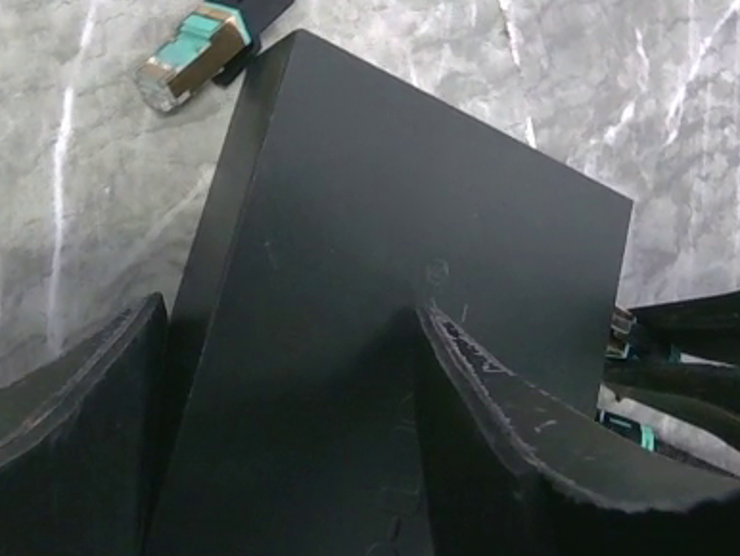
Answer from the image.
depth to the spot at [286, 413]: 14 cm
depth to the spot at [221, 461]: 13 cm
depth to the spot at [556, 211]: 18 cm
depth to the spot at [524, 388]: 10 cm
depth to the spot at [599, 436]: 9 cm
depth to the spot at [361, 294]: 15 cm
